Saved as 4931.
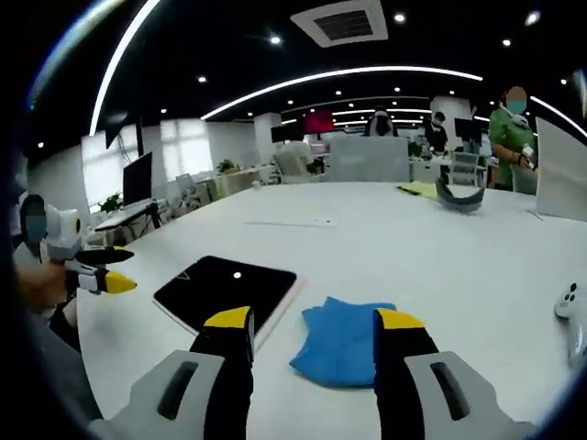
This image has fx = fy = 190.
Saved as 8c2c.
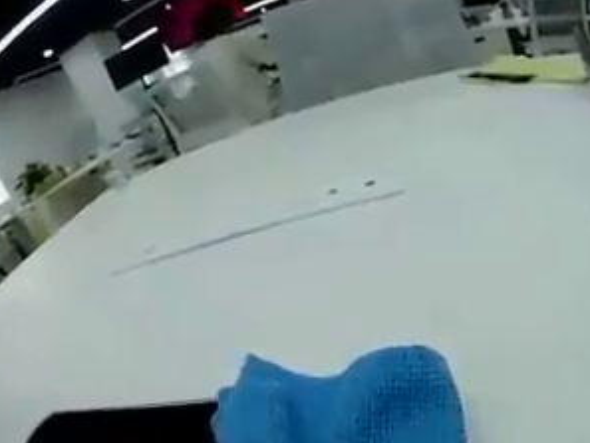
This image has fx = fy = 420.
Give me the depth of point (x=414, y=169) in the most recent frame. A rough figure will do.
0.36 metres
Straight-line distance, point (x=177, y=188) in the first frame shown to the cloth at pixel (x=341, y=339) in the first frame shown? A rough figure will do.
4.75 metres
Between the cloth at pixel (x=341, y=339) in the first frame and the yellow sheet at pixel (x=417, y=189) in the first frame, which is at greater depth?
The yellow sheet
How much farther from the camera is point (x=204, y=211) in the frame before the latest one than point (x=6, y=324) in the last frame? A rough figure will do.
0.37 metres
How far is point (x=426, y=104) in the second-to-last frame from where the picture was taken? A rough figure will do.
4.06 metres
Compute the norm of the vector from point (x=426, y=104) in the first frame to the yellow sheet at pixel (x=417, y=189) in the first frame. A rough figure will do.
5.75 metres
